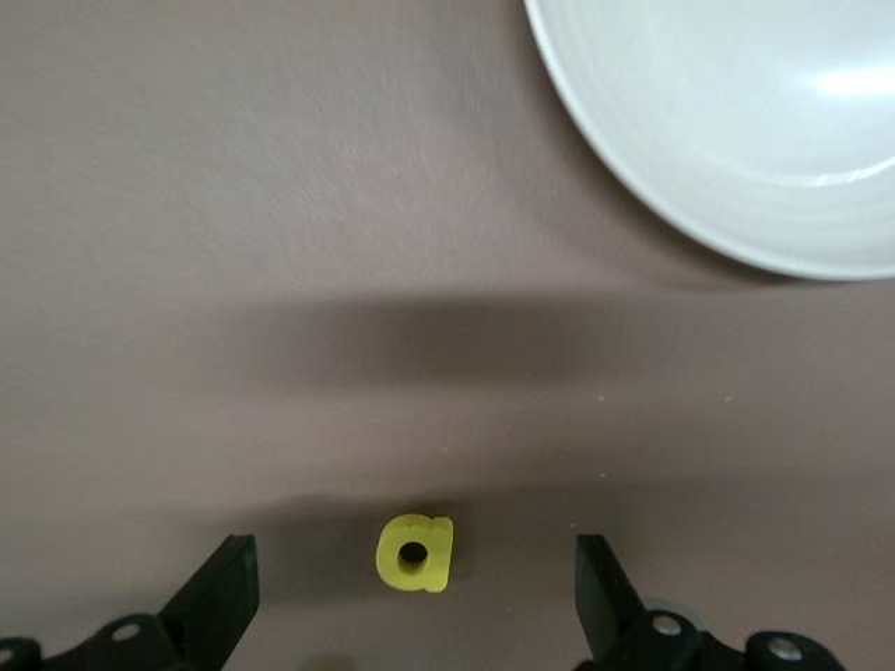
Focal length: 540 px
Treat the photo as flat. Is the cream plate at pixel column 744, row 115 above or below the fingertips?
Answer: Above.
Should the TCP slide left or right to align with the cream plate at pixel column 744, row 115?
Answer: Right.
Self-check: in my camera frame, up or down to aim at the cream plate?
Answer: Up.
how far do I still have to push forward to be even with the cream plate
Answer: About 1.6 centimetres.
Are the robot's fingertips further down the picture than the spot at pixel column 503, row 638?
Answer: No.
